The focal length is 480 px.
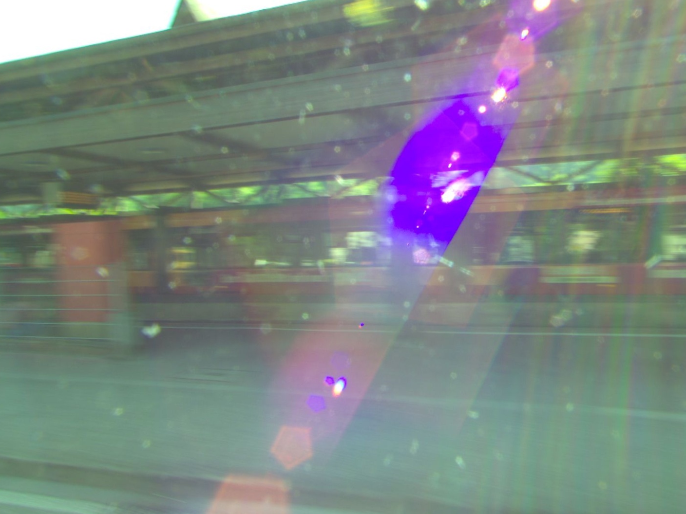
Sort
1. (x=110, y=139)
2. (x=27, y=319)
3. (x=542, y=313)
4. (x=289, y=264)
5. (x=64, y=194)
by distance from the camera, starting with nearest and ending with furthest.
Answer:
1. (x=110, y=139)
2. (x=27, y=319)
3. (x=64, y=194)
4. (x=542, y=313)
5. (x=289, y=264)

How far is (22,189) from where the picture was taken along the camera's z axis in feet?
40.5

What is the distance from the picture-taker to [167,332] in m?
9.51

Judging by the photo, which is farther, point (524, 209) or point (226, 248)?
point (226, 248)

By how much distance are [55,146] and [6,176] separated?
14.4 ft

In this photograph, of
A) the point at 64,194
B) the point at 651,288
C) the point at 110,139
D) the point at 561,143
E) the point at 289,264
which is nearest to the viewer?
the point at 110,139

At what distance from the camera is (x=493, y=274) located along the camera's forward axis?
14103 millimetres

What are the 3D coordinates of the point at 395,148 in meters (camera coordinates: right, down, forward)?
(0.74, -1.44, 6.55)

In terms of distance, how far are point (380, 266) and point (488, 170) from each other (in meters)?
6.48

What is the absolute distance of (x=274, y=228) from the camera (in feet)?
54.0

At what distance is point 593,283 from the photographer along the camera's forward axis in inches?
515

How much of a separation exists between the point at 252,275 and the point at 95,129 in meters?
10.7

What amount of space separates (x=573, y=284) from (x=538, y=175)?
6860 millimetres

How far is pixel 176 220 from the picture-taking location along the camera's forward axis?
18.5m

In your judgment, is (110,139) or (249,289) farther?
(249,289)

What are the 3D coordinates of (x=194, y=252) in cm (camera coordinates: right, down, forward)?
(-621, -16, 2098)

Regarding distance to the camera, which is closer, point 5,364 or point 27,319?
point 5,364

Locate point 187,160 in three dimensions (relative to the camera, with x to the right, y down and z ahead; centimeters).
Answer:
(-279, -168, 906)

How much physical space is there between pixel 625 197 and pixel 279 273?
11117mm

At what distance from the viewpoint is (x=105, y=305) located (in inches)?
309

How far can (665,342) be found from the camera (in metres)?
6.83

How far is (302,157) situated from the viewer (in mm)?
8875

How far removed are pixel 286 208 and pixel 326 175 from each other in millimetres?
6059
